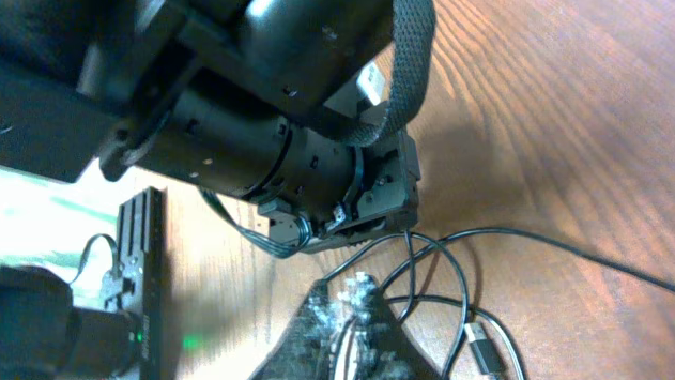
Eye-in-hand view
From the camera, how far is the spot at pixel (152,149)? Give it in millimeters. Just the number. 116
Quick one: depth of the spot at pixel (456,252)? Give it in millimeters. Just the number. 284
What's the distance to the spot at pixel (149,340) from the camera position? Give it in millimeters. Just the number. 354
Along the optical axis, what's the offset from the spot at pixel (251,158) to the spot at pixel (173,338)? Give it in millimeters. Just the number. 226
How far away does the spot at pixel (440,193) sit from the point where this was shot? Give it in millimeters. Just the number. 312
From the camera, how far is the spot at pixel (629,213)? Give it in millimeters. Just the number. 245
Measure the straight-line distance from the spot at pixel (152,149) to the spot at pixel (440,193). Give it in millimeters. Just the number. 251
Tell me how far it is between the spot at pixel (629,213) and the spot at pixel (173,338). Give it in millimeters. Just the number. 424
